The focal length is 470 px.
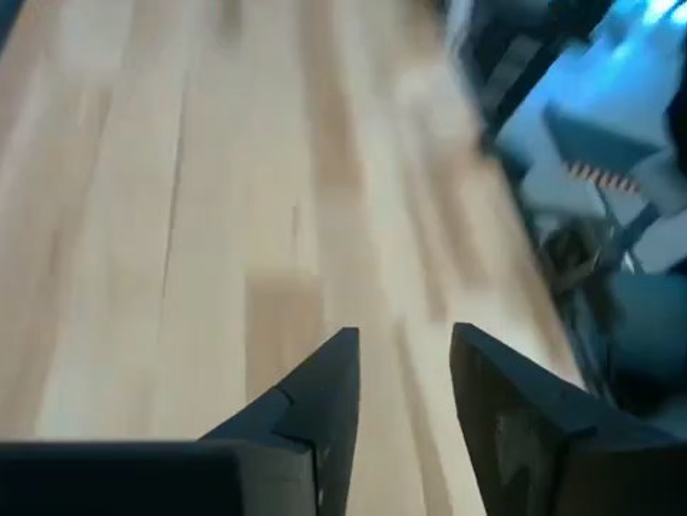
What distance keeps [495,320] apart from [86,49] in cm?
34.6

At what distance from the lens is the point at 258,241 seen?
292 mm

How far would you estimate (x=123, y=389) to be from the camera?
22.1 centimetres

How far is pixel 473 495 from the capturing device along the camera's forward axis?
0.245 metres

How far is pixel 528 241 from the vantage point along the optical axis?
381mm

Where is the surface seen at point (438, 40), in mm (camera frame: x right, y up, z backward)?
(111, 250, -530)

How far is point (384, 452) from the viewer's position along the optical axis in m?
0.243

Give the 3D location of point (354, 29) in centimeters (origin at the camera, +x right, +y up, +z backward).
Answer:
(1.2, 23.5, -47.8)

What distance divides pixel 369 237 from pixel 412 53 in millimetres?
269

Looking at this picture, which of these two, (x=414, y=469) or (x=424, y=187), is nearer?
(x=414, y=469)

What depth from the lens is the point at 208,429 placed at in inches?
8.76

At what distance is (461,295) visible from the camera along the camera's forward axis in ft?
1.058

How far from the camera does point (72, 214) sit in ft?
0.859

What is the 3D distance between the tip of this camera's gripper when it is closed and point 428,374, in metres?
0.181

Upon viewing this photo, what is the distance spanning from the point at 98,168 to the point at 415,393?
0.231 metres

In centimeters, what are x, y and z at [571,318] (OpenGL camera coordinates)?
(17.3, -4.6, -34.0)

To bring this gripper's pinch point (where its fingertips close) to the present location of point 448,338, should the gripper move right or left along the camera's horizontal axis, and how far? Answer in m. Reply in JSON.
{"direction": "right", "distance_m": 0.053}

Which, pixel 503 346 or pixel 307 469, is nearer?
pixel 307 469

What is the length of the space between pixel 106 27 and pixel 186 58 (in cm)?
5.9

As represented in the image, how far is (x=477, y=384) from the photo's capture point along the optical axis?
0.283 feet

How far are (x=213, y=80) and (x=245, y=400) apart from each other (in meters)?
0.248

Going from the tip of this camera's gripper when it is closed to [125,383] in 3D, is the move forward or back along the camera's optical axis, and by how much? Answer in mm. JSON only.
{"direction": "forward", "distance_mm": 113}

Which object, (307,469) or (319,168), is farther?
(319,168)

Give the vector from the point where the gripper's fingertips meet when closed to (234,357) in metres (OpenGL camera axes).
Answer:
(-0.073, -0.032, -0.137)

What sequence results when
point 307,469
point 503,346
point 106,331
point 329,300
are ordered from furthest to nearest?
point 329,300, point 106,331, point 503,346, point 307,469

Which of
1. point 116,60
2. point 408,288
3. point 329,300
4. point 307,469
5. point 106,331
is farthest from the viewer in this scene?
point 116,60

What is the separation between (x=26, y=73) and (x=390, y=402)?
0.307m
